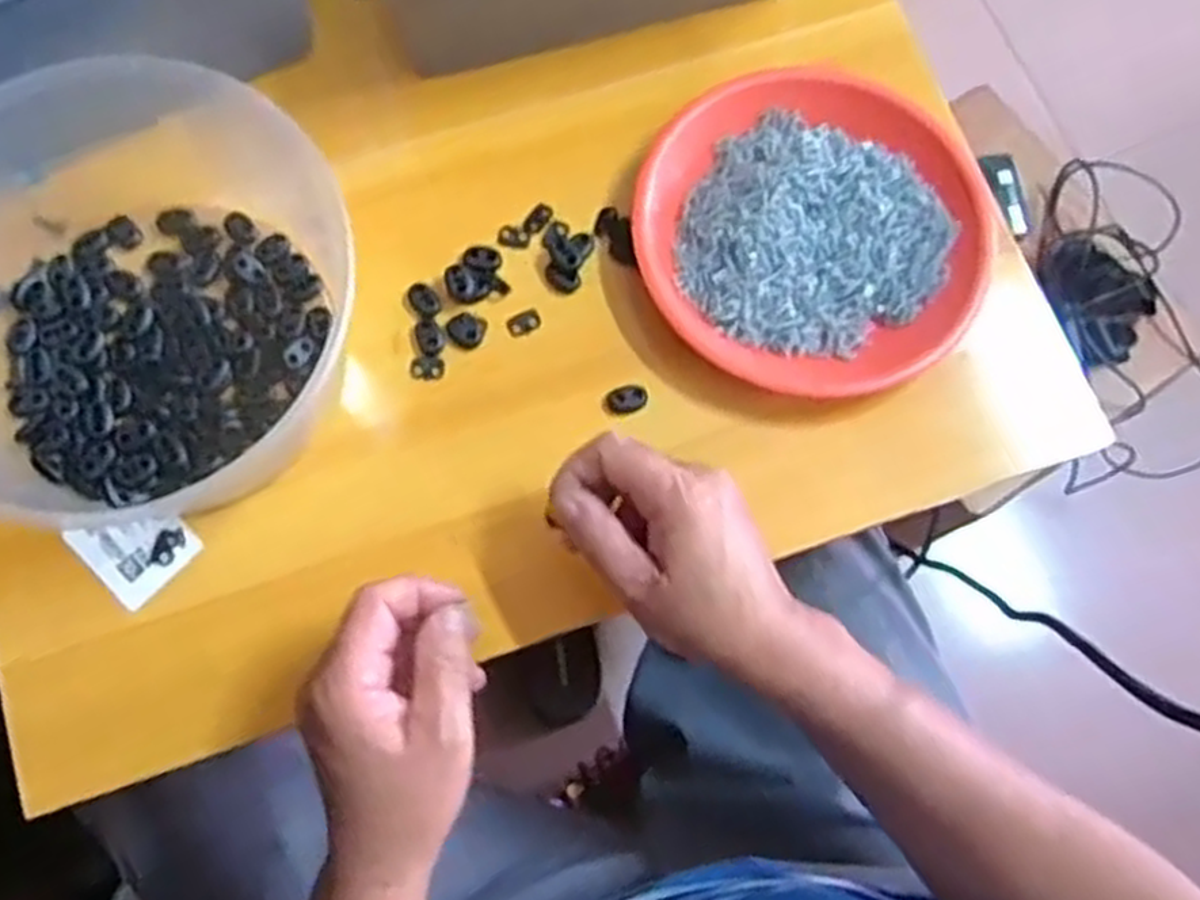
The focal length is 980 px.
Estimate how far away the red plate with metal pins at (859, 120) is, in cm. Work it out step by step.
Edges: (630, 227), (996, 227)
True size ≈ 20.2 cm
Apparent size = 996 - 630 = 366 px
Distance from the camera = focal length * true size / apparent size = 980 * 20.2 / 366 = 54.1 cm
